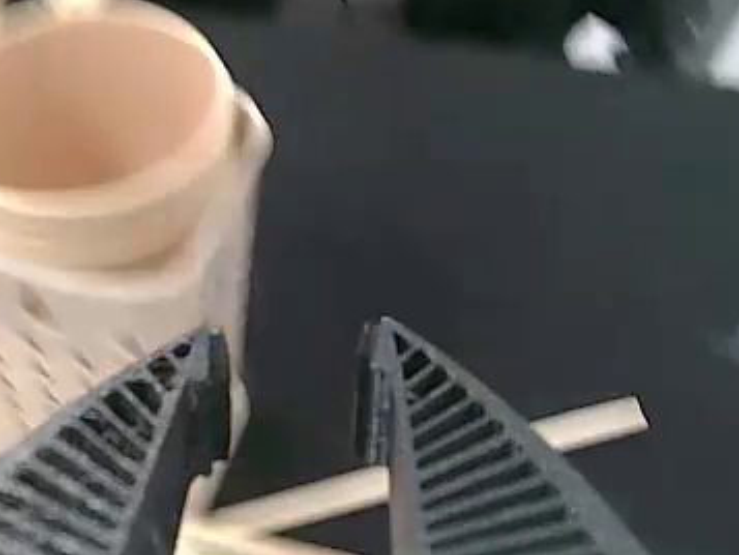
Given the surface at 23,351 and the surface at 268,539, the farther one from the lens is the surface at 268,539.
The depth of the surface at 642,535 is 35.2 cm.
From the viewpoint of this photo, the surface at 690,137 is 44.9 cm away.
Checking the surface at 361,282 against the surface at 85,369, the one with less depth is the surface at 85,369.
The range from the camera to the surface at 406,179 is 42.4 cm.
